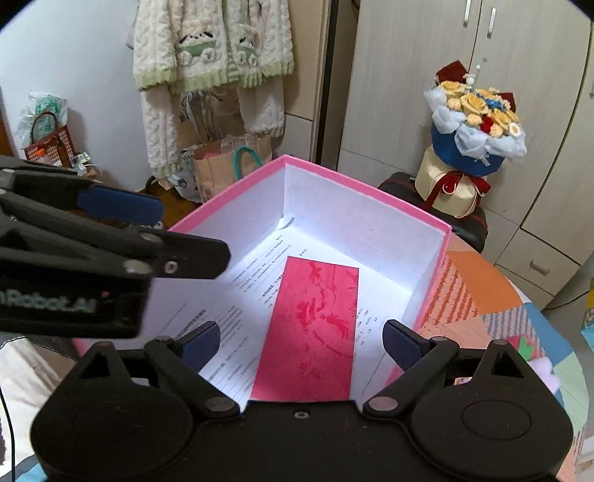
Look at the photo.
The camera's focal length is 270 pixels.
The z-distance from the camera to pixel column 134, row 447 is 38 millimeters.
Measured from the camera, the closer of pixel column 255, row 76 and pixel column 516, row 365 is pixel column 516, row 365.
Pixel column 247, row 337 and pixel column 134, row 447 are 242 millimeters apart.
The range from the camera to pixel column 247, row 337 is 276 millimeters.
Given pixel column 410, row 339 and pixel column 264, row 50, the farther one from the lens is pixel column 264, row 50.
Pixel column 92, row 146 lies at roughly 974 millimeters from the camera.
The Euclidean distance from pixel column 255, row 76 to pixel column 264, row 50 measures 103 millimeters.
